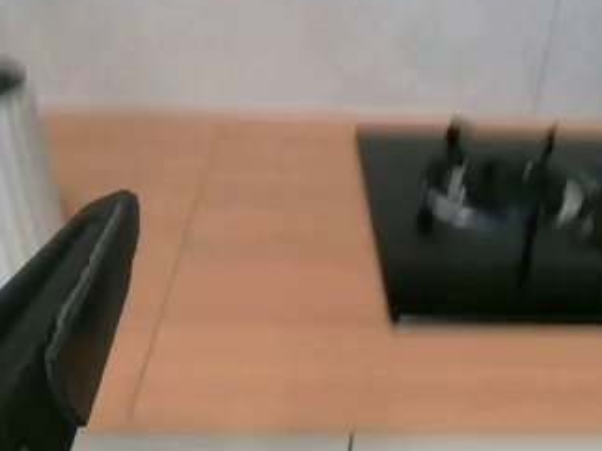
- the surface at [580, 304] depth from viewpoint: 55.1 cm
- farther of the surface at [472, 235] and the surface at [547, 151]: the surface at [547, 151]
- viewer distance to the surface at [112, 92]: 93.5 cm
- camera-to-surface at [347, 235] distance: 63.6 cm
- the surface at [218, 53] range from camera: 89.7 cm
